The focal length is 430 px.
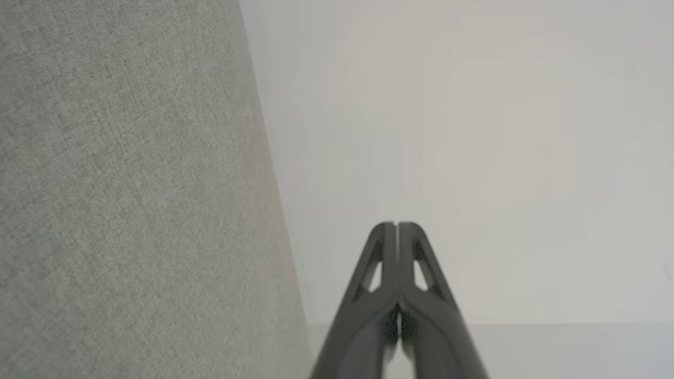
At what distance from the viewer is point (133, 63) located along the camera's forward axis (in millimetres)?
202

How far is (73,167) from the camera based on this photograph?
172mm

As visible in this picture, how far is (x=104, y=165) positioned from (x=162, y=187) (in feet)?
0.129

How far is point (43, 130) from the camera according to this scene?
0.159 metres

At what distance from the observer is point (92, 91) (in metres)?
0.179

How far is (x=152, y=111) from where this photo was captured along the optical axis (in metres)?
0.215

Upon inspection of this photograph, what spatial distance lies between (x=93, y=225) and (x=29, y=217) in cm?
2.8

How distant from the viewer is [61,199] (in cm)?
16.7

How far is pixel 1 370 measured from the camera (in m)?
0.149

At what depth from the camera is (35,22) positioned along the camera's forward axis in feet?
0.505

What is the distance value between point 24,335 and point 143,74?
0.117 metres

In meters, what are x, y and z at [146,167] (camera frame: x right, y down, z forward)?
(-0.088, -0.011, 0.210)

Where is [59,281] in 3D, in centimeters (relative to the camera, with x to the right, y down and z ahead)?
(-9.9, 3.3, 16.8)

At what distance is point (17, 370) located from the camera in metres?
0.154

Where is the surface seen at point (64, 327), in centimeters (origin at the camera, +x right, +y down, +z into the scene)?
(-9.9, 5.0, 17.0)

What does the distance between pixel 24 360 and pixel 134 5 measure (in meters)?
0.149
